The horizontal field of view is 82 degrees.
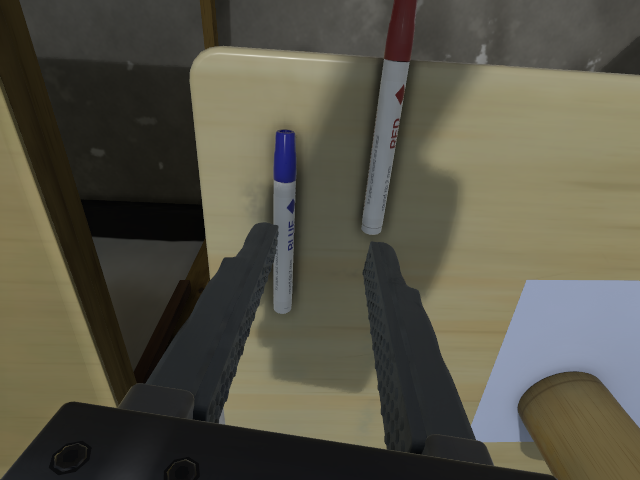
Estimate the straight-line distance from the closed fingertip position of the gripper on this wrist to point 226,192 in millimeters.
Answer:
100

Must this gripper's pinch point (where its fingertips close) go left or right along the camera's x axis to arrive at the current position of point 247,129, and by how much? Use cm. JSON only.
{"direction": "left", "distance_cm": 4.4}

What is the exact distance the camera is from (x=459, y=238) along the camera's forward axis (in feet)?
0.858

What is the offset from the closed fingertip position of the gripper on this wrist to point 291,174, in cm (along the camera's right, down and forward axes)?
(-1.8, -4.4, 5.3)

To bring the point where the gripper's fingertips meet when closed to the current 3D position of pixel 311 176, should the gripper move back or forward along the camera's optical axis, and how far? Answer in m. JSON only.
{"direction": "forward", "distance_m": 0.067}

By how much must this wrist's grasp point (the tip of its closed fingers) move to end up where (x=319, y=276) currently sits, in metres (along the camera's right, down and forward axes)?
(-0.001, 0.023, 0.106)

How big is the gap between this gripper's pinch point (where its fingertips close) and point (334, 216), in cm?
8.4

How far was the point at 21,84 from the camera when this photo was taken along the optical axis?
21.8 centimetres

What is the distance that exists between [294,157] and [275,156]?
0.037ft

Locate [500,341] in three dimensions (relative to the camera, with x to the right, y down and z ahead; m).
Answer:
(0.154, 0.087, 0.314)

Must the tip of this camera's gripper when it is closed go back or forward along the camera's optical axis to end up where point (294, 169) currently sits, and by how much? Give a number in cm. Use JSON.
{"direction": "forward", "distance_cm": 5.3}

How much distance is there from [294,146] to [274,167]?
0.017 m

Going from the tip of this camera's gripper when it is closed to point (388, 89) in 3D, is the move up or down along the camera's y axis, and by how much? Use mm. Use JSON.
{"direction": "up", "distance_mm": 86}

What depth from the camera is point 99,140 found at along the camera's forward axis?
95.4cm

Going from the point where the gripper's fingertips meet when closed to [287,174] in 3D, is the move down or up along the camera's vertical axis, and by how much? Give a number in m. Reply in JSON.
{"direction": "up", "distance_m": 0.043}

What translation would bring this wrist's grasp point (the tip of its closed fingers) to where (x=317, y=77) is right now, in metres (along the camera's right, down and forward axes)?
(-0.002, -0.095, 0.038)

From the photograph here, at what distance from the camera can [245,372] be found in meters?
0.323

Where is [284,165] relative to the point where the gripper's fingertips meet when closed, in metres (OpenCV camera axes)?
(-0.022, -0.048, 0.048)

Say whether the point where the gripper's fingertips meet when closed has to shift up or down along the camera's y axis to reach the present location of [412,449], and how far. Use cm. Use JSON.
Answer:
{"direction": "down", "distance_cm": 3.8}

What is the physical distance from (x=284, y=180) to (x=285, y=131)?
0.029 meters
